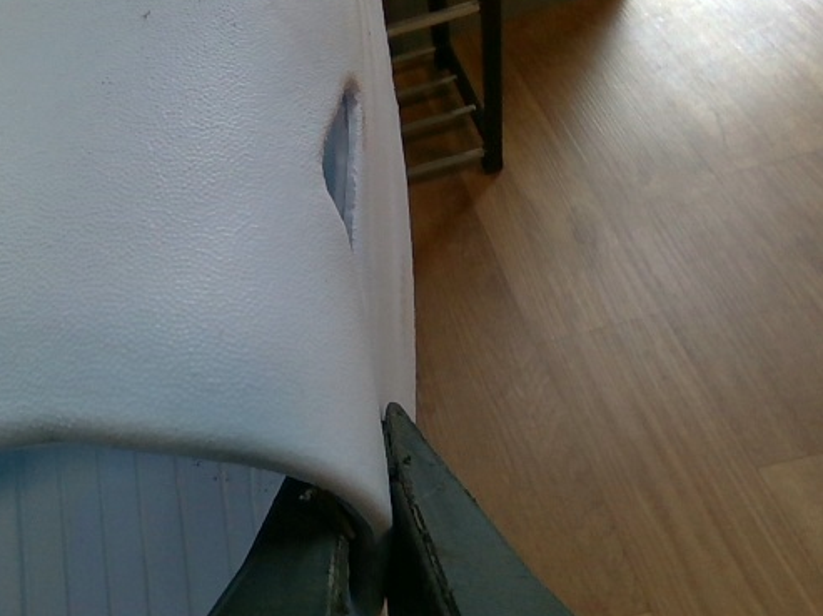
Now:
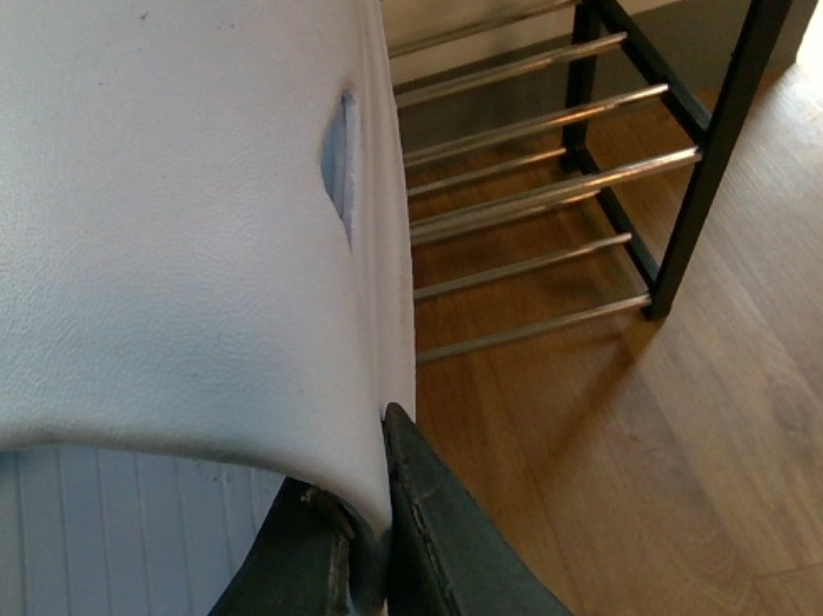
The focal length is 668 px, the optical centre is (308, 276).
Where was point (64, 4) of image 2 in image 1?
moved
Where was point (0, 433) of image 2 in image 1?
on the gripper
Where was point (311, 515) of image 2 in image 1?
on the gripper
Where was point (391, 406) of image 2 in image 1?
on the gripper
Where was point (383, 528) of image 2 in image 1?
on the gripper
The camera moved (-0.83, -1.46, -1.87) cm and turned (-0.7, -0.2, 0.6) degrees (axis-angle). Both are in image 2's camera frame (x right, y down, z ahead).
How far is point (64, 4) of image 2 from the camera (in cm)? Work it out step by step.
Match in image 1: it moved, so can't triangulate
Depth by eye ~ 9.7 cm
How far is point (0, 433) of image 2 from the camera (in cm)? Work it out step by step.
Match in image 1: it moves with the camera, so can't triangulate
Depth by eye ~ 6.7 cm
